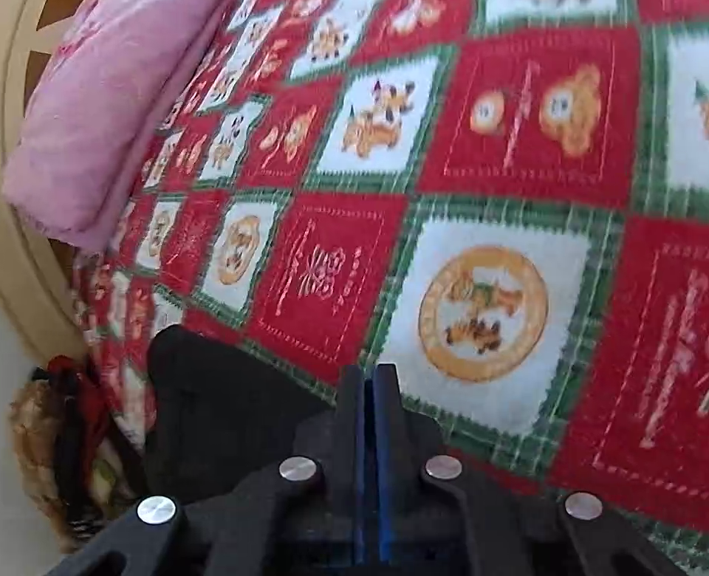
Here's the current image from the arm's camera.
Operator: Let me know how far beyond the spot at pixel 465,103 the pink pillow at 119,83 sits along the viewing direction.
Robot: 348 mm.
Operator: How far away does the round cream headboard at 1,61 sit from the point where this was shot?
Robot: 683 mm.
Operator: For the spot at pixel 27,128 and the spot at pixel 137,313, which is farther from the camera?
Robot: The spot at pixel 27,128.
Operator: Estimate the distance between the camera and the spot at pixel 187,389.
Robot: 275 mm.
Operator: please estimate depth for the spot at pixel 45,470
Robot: 647 mm.
